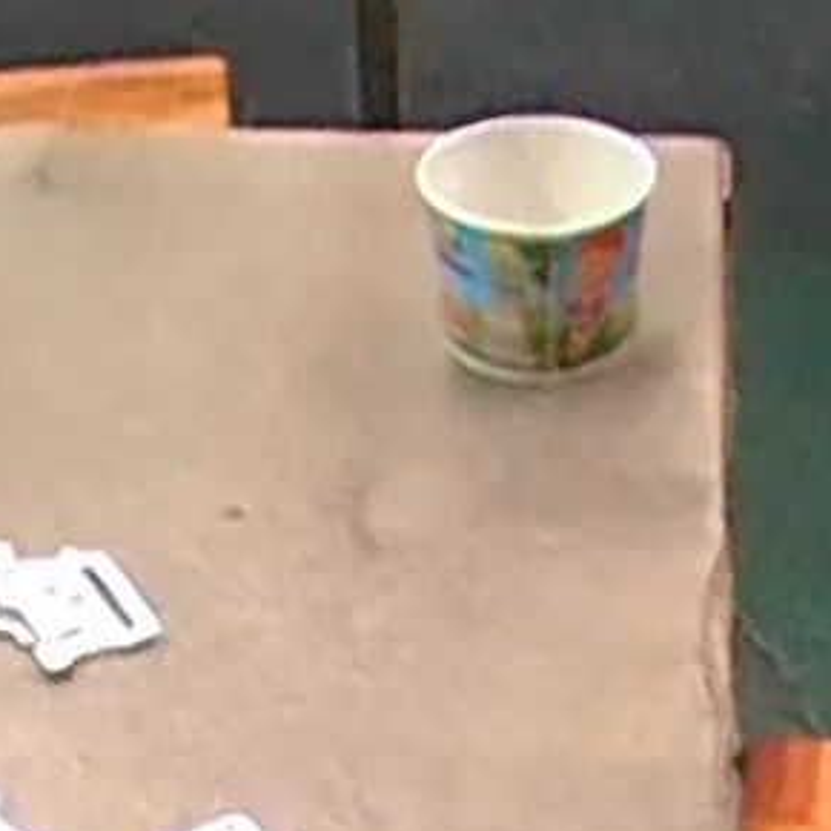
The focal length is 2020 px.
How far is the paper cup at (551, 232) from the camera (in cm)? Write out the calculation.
Endpoints: (535, 114), (535, 383)
Physical span ≈ 10.8 cm
Span in the image = 383 − 114 = 269 px
Distance = focal length × physical span ÷ span in the image = 2020 × 10.8 ÷ 269 = 81.1 cm
